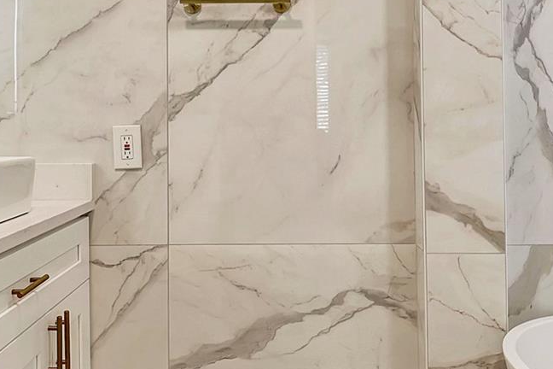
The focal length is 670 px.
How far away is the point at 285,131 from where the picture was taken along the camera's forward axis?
2030 millimetres

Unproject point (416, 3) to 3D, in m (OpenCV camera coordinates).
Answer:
(0.41, -0.53, 1.93)

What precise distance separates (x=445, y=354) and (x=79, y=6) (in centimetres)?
149

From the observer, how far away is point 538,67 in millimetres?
2017

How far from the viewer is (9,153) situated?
202 centimetres

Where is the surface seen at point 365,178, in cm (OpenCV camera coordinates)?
(27, -2, 204)

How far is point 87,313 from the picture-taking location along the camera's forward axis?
2019mm

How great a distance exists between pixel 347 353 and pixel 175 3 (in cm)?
119

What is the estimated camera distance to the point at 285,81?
2.02 m

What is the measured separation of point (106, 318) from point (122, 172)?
446mm

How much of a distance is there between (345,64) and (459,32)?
1.15 ft

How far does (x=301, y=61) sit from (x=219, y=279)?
713 millimetres

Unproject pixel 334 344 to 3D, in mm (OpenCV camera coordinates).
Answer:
(176, 482, 2076)

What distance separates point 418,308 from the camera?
80.1 inches

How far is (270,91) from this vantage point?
2019 millimetres

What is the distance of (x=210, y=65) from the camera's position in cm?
201

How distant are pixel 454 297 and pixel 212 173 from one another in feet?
2.61

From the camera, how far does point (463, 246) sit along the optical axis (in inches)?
75.4
